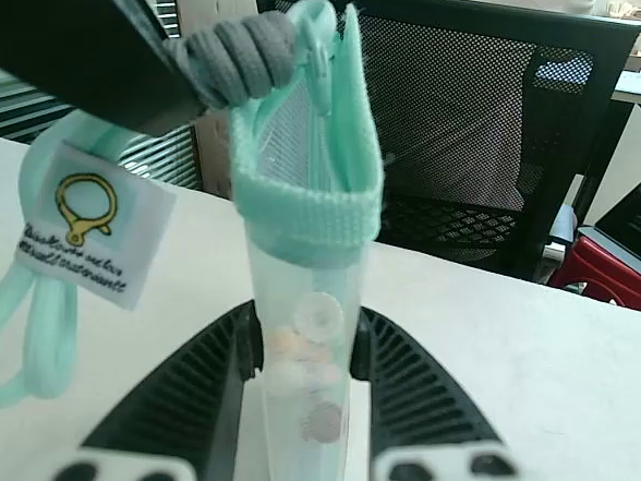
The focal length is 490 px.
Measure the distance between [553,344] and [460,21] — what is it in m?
0.41

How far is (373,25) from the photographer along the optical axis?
0.67 meters

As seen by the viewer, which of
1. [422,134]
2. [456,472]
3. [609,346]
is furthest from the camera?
[422,134]

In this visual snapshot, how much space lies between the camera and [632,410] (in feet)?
1.15

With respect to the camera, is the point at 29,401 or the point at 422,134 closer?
the point at 29,401

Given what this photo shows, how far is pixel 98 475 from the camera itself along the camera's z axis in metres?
0.07

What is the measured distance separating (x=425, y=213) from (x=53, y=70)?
73.1cm

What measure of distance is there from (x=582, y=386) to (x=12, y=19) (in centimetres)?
40.2

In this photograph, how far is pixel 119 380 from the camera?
0.32 meters

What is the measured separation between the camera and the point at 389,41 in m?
0.67

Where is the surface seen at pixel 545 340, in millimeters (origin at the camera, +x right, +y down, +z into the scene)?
(186, 83, 407)

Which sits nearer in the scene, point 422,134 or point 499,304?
point 499,304

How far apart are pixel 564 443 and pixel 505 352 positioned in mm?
82

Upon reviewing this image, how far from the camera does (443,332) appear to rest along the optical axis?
0.40 m

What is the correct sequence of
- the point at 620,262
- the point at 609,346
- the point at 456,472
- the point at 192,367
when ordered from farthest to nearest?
1. the point at 620,262
2. the point at 609,346
3. the point at 192,367
4. the point at 456,472

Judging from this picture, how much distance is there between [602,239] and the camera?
129.3 cm

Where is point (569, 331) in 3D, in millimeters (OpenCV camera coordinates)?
(213, 77, 421)

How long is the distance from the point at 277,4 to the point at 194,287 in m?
0.45

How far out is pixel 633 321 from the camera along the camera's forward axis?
1.457 ft

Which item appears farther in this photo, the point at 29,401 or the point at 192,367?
the point at 29,401

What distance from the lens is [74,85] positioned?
0.10m

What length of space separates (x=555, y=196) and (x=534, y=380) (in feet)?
1.33

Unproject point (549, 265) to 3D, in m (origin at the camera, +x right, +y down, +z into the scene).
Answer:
(0.357, 0.039, 0.767)
